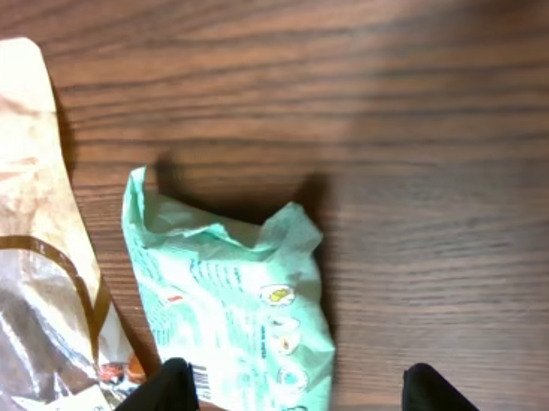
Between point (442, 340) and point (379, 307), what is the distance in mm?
28

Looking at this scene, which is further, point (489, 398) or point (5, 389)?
point (5, 389)

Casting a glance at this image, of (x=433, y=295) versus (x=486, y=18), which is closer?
(x=486, y=18)

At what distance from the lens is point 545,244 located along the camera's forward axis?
5.96 inches

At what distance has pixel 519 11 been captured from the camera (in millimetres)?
123

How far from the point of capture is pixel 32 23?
0.178 meters

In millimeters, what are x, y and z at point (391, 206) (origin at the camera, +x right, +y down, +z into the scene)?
(40, 1, 164)

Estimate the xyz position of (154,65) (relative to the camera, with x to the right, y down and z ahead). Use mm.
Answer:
(-40, -48, 169)

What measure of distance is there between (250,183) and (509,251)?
0.306 feet

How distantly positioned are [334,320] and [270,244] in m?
0.062

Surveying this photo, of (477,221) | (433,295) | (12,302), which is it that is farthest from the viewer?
(12,302)

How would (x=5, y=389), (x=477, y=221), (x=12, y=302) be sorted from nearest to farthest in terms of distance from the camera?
(x=477, y=221) < (x=12, y=302) < (x=5, y=389)

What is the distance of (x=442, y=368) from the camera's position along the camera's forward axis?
192mm

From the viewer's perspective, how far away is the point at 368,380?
0.688ft

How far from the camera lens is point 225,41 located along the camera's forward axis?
6.14 inches

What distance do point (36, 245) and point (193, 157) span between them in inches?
3.35

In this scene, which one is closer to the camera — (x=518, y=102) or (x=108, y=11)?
(x=518, y=102)

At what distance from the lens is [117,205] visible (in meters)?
0.209

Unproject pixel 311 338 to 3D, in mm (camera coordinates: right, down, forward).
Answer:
(14, 47, 172)

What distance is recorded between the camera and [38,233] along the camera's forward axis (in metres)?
0.211

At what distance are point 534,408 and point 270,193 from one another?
137 mm

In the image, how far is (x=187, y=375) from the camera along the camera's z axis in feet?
0.291

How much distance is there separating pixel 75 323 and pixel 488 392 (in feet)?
0.610
